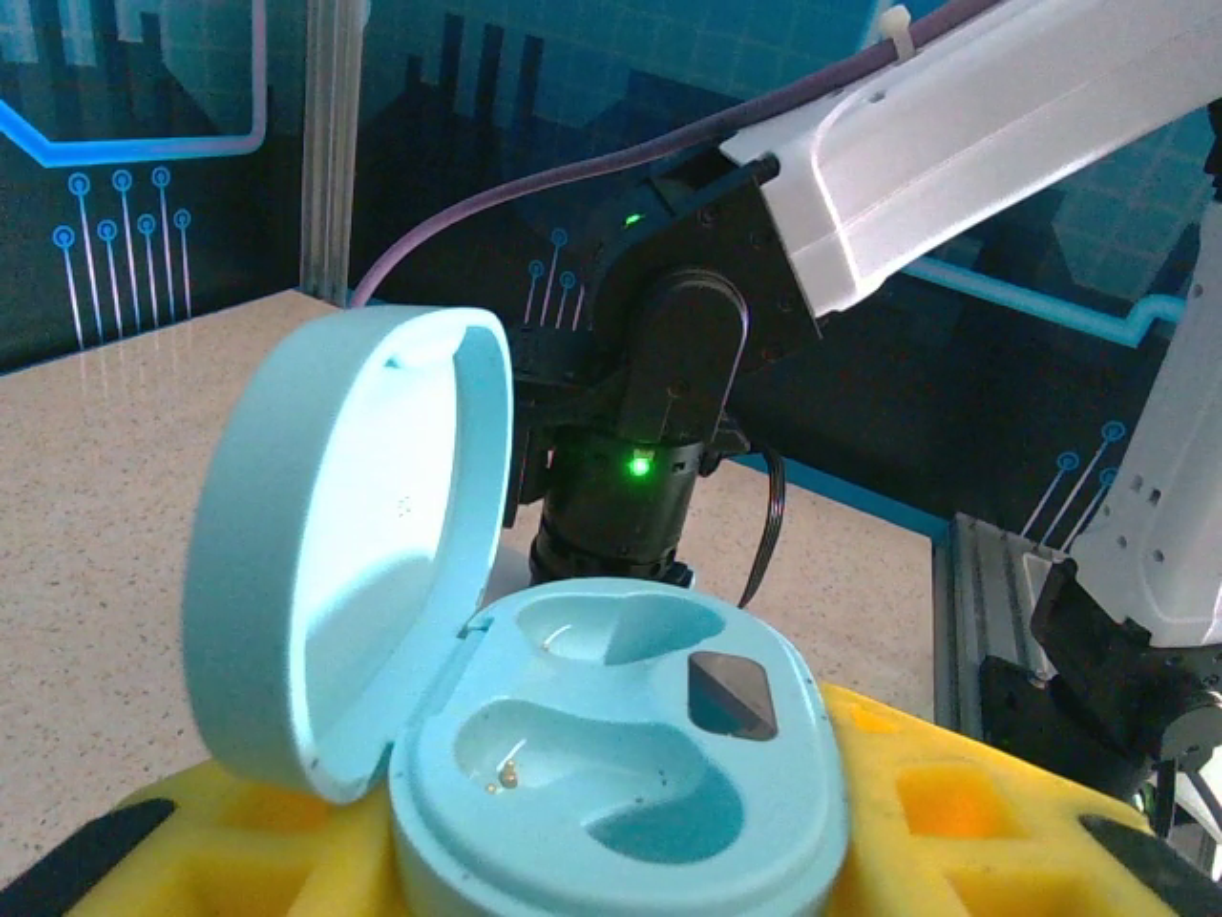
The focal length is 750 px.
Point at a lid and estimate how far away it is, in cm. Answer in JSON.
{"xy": [335, 575], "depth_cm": 7.1}
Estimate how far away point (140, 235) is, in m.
0.645
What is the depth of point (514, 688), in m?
0.072
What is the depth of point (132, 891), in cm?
5.1
